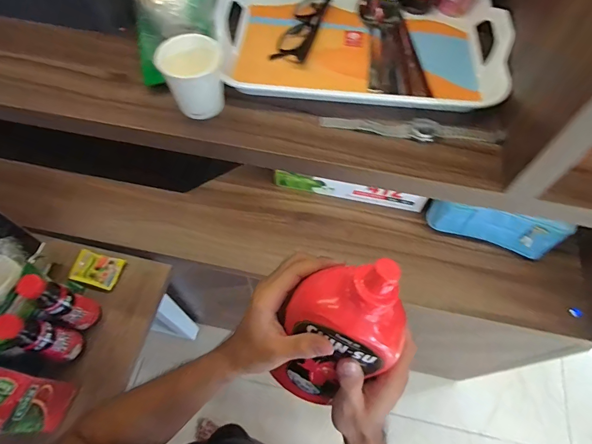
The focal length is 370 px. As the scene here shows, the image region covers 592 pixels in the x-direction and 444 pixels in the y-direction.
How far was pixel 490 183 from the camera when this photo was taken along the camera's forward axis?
420 mm

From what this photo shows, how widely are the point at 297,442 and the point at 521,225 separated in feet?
2.856

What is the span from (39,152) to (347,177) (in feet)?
3.194

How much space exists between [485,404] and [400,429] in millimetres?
334

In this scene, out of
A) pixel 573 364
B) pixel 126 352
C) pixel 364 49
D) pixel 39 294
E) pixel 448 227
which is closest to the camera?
pixel 364 49

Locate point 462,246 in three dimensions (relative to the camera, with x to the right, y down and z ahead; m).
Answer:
(0.371, 0.055, 0.833)

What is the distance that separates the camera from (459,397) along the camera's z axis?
1.437 m

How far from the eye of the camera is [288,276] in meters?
0.339

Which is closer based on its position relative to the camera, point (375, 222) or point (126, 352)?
point (126, 352)

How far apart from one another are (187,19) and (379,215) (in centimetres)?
59.7

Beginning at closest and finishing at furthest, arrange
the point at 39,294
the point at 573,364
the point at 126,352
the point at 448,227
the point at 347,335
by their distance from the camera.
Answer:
the point at 347,335, the point at 39,294, the point at 126,352, the point at 448,227, the point at 573,364

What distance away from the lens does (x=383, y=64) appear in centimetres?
48.9

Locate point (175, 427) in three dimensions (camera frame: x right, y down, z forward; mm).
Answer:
(-133, 227, 411)

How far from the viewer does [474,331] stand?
98.4 centimetres

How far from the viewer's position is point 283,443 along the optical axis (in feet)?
3.692

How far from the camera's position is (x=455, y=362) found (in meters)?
1.063

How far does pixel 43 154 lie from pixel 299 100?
3.080ft

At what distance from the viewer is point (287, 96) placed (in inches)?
17.68

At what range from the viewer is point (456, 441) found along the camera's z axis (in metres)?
1.269

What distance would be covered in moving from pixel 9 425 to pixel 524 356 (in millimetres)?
1052

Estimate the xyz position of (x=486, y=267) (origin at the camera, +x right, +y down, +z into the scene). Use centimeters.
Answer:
(42.3, 10.1, 82.9)

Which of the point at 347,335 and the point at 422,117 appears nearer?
the point at 347,335

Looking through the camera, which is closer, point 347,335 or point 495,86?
point 347,335
